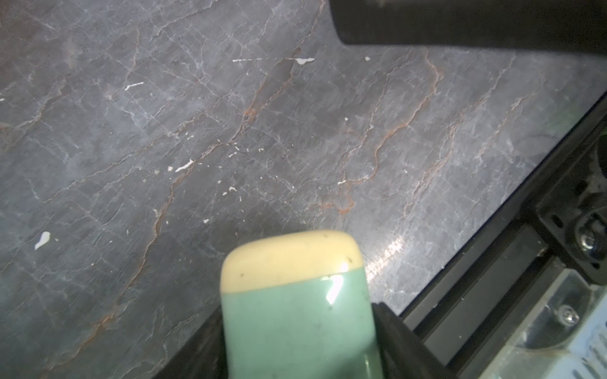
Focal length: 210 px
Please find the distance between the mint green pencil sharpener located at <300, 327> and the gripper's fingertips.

2.9 centimeters.

